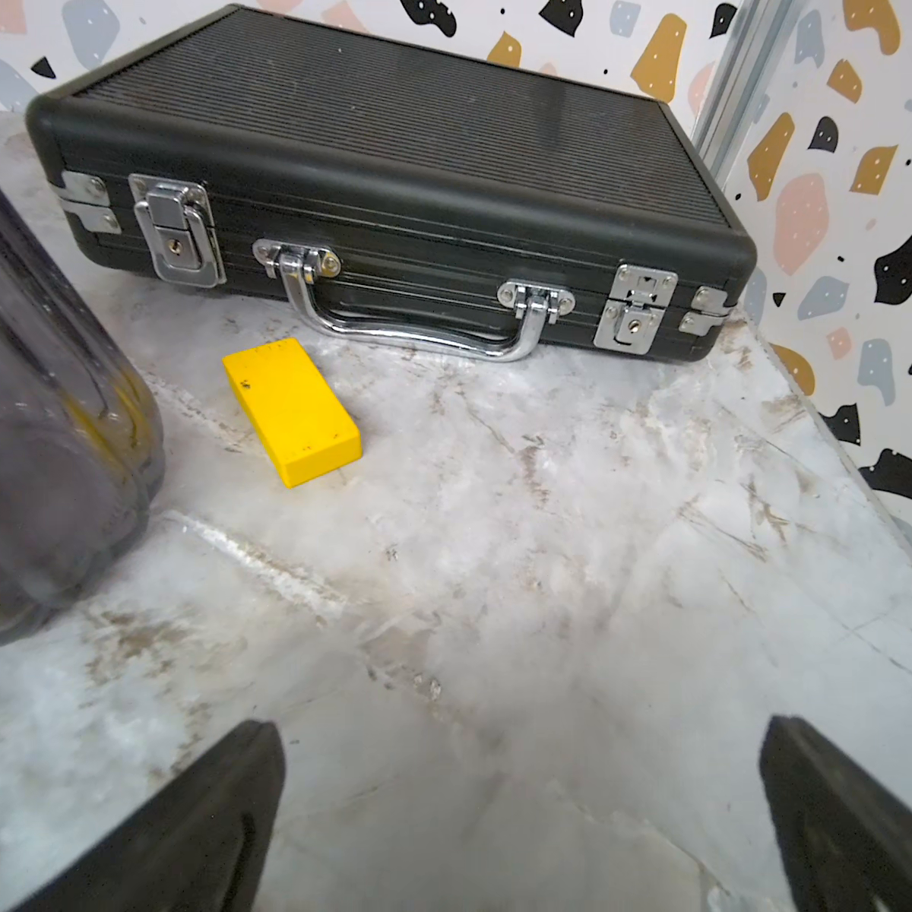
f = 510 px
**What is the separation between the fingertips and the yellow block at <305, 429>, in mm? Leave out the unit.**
137

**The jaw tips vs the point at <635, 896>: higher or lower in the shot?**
higher

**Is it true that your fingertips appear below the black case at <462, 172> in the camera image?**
yes

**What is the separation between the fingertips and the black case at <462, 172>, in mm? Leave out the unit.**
203

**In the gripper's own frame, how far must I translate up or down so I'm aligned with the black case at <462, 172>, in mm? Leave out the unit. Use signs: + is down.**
-90

